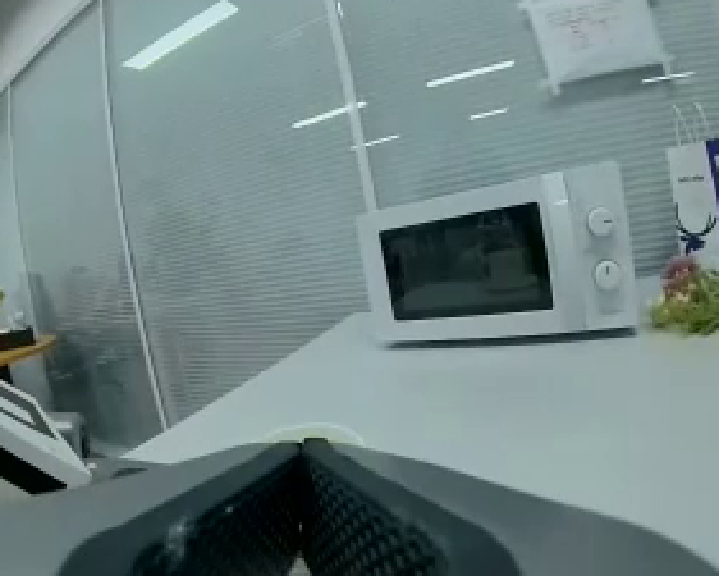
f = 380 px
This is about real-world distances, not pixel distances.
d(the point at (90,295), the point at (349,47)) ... 1.579 metres
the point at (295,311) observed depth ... 1.199 metres
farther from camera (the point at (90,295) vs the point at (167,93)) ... the point at (90,295)
